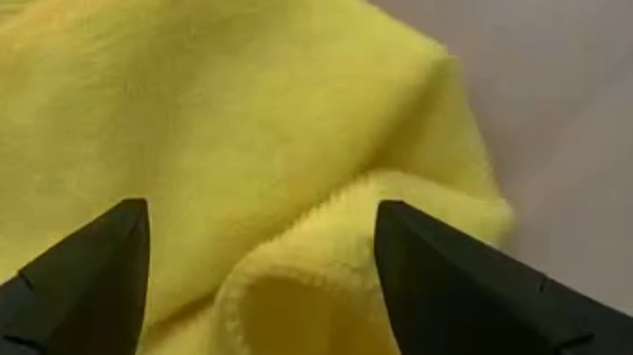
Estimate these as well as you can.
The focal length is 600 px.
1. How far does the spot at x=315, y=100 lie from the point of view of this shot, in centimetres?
approximately 12.9 cm
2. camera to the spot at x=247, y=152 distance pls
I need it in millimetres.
approximately 129 mm
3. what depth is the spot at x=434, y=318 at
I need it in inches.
approximately 3.5 in
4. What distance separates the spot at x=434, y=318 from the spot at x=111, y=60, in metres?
approximately 0.078 m
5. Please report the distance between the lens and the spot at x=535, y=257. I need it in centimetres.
approximately 16.1 cm
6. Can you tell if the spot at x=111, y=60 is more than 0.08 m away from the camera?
yes
